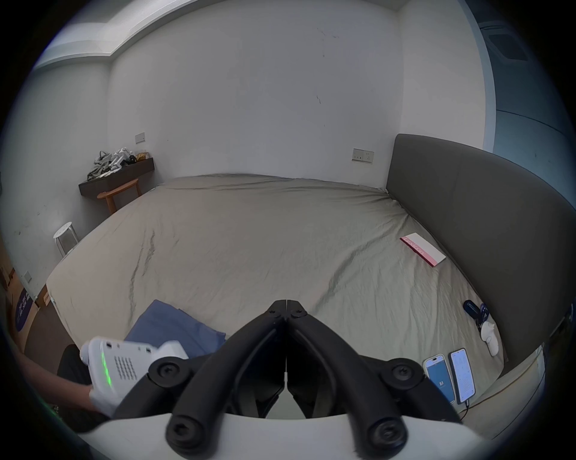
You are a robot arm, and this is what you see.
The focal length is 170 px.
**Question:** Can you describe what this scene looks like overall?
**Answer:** This is a wide fisheye view of a bedroom, looking across a large bed covered with a wrinkled greyish sheet toward plain pale walls. A folded dark blue cloth, phones and a few small items lie on the bed, and a dark padded headboard runs along the right side. Black gripper jaws fill the bottom of the view, with a white device with a green light beside them.

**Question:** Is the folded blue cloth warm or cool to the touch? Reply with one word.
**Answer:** Unknown

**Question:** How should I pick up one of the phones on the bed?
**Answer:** Grip it gently by its side edges, keeping pressure off the screen and watching for any attached cable.

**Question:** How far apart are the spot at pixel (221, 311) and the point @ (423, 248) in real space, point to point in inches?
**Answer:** I get 32 inches.

